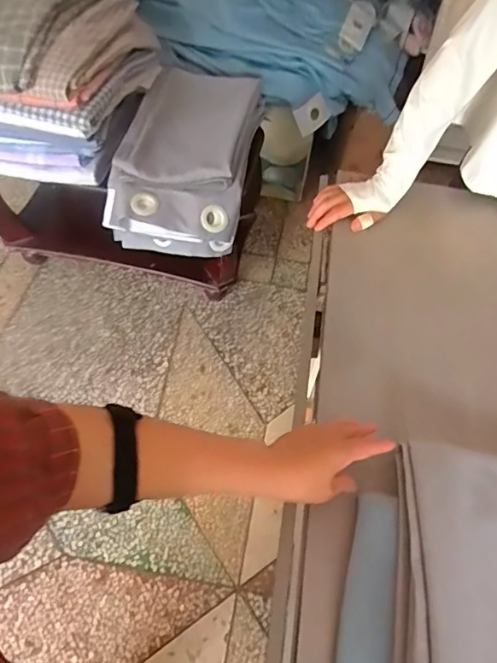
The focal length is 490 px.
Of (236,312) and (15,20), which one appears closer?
(15,20)

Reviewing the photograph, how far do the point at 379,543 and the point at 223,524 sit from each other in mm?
887

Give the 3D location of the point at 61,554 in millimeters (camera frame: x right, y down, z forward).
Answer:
(-489, 585, 1285)

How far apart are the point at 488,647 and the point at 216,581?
92.2 cm

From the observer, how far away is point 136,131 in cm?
136.1

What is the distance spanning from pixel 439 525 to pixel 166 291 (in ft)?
4.748

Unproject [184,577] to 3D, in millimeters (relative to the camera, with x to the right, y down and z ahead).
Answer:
(-165, 637, 1271)

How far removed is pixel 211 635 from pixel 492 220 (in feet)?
3.728

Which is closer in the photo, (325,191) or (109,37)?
(325,191)

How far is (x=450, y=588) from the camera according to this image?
50.0 centimetres

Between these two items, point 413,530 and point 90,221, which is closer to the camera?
point 413,530

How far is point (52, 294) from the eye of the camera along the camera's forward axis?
1.827m

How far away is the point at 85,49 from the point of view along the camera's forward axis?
4.117ft

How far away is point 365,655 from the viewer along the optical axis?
49.5 centimetres

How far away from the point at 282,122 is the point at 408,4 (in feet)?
2.732

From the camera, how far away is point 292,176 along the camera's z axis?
7.228 ft

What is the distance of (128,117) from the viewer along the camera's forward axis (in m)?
1.579

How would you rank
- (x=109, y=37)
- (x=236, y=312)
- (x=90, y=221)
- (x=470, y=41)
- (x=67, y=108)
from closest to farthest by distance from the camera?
(x=470, y=41), (x=67, y=108), (x=109, y=37), (x=90, y=221), (x=236, y=312)

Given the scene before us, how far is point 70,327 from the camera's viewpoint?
1.715 m

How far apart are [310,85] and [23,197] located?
1222 mm

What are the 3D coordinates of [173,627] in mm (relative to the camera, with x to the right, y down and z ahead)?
(-183, 724, 1199)

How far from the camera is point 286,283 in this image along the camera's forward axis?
1.940 metres

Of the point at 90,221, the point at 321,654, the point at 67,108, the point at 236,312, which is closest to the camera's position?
the point at 321,654
